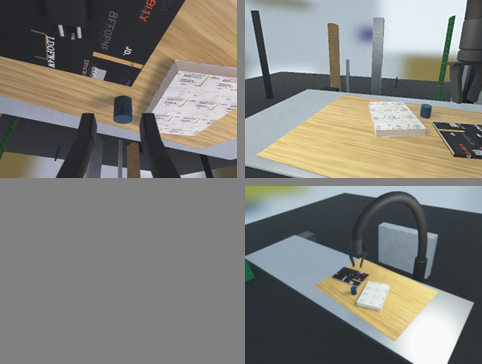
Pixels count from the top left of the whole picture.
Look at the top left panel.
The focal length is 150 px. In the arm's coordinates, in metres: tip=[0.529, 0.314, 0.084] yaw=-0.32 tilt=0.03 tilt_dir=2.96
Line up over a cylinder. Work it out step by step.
Cylinder: at (122, 110)
Where the gripper would land: (120, 48)
Gap right in the picture ≈ 0.005 m
Gap up in the picture ≈ -0.112 m
Picture right, in the arm's axes = (cos(yaw), sin(yaw)) = (cos(-0.32), sin(-0.32)) = (0.949, -0.315)
Picture up, in the arm's axes = (-sin(yaw), cos(yaw)) = (0.315, 0.949)
Move = gap right × picture right + gap up × picture up = 0.005 × (0.949, -0.315) + (-0.112) × (0.315, 0.949) = (-0.031, -0.108) m
Target = tip + move = (0.529, 0.314) + (-0.031, -0.108) = (0.498, 0.206) m
Distance to move = √((-0.031)² + (-0.108)²) = 0.112 m
Lined up before the move (within 0.02 m)? 0.112 ≥ 0.02, so no
